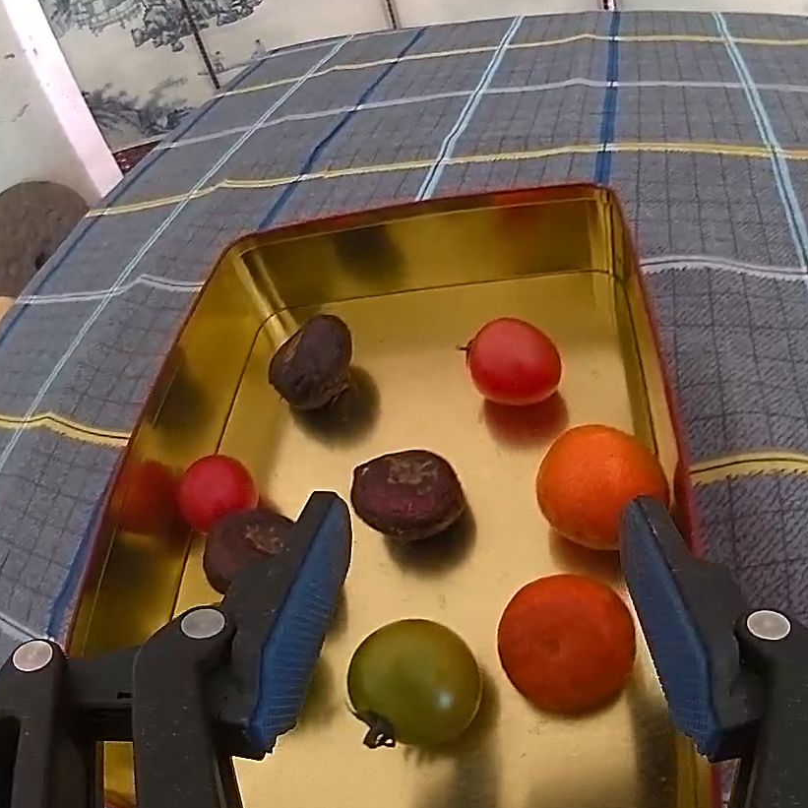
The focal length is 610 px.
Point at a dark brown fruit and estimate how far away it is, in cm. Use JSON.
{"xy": [405, 496], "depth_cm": 18.1}
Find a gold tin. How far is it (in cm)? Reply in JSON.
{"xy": [602, 798], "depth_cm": 13.0}
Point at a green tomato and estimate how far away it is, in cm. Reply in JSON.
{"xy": [416, 687], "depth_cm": 13.4}
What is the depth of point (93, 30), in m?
1.169
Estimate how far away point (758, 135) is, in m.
0.337
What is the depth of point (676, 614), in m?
0.079
